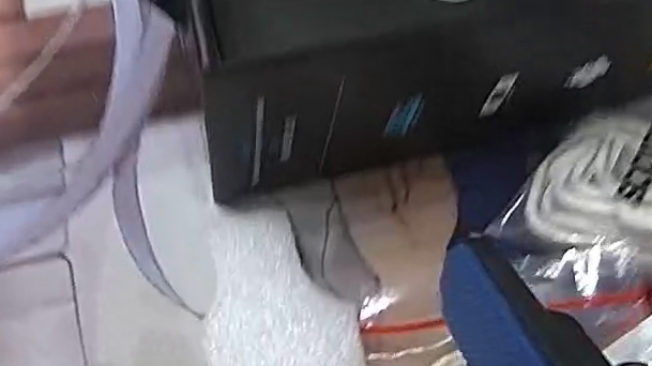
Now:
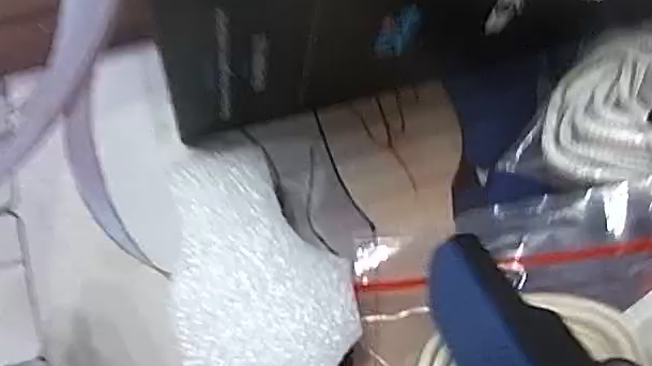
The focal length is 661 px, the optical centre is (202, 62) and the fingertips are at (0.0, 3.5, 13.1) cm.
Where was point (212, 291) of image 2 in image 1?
[240, 328]
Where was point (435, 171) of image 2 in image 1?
[433, 234]
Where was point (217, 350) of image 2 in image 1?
out of view
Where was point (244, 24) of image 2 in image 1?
[277, 108]
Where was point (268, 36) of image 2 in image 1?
[295, 118]
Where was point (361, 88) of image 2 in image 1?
[372, 161]
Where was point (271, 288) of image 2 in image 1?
[290, 327]
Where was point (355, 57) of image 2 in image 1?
[369, 136]
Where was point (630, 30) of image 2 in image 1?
[612, 112]
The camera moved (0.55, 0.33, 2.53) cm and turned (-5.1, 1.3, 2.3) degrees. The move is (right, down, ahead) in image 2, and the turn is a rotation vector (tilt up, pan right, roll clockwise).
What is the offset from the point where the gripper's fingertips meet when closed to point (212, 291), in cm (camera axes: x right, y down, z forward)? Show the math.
In image 1: (240, 328)
Lens distortion: too large to triangulate
Depth by eye ≈ 13.9 cm
Right of the camera ≈ 0.2 cm
Down from the camera ≈ 5.0 cm
Offset = (right, down, depth) - fingertips = (0.2, 5.0, 13.9) - (0.0, 3.5, 13.1) = (0.2, 1.5, 0.8) cm
Between the fingers? maybe
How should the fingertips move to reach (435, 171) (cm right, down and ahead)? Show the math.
In image 1: (433, 234)
Lens distortion: too large to triangulate
Depth by eye ≈ 14.9 cm
Right of the camera ≈ 5.5 cm
Down from the camera ≈ 2.6 cm
Offset = (right, down, depth) - fingertips = (5.5, 2.6, 14.9) - (0.0, 3.5, 13.1) = (5.5, -0.9, 1.8) cm
Between the fingers? no
